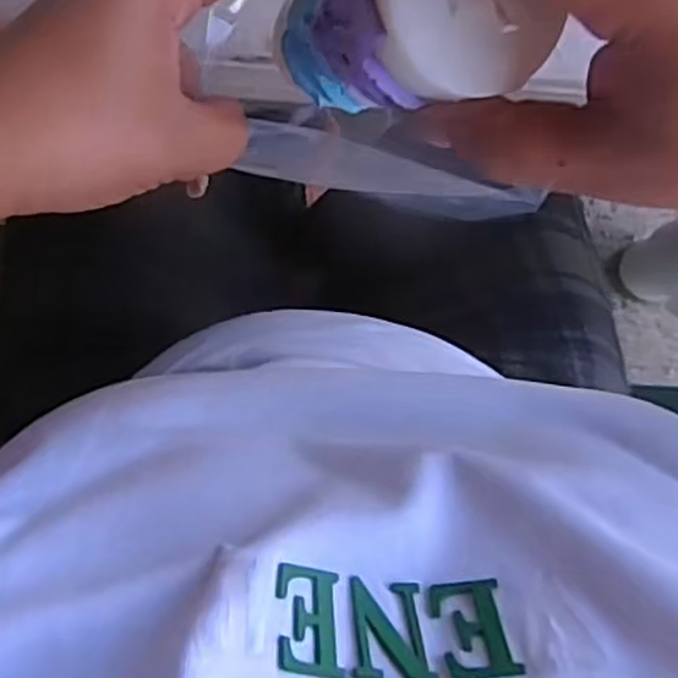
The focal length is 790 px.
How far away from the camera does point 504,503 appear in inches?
8.77

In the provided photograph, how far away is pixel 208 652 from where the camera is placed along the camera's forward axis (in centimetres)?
17.6

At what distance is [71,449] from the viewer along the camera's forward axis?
223mm

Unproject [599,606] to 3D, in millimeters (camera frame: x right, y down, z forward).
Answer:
(58, 60, 207)

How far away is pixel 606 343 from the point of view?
1.655 ft

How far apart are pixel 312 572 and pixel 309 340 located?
194mm

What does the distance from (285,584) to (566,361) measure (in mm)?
316

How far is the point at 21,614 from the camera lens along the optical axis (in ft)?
0.609

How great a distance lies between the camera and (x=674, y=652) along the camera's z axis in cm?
19.7

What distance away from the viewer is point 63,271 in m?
0.460

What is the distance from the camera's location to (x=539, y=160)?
18.9 cm

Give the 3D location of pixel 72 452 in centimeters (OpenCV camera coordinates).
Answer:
(-7.7, 3.1, 22.2)

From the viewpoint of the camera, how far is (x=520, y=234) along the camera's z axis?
1.679 feet

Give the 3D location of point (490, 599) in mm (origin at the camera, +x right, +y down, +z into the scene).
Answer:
(34, 60, 210)
